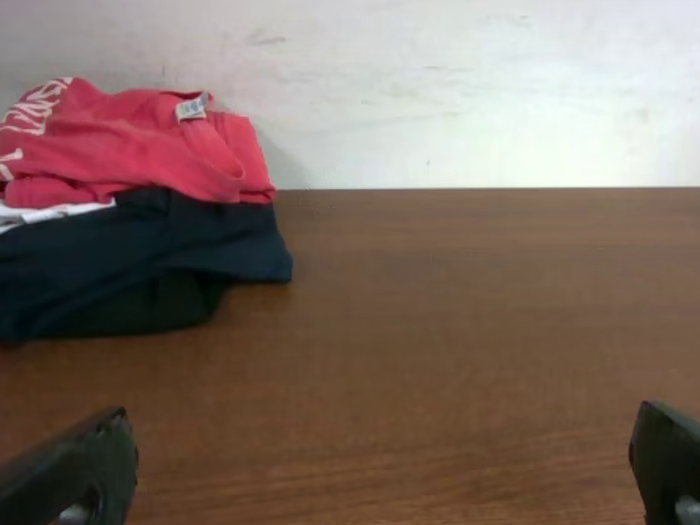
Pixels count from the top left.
- the cloth at <87, 144> lateral side vs the fingertips: left
- the fabric at <24, 281> lateral displacement from the fingertips: 25cm to the left
- jaw tips to the fabric at <24, 281> forward along the gripper's axis: 23cm
- the cloth at <87, 144> forward distance from tips along the gripper's pointing direction: 32cm
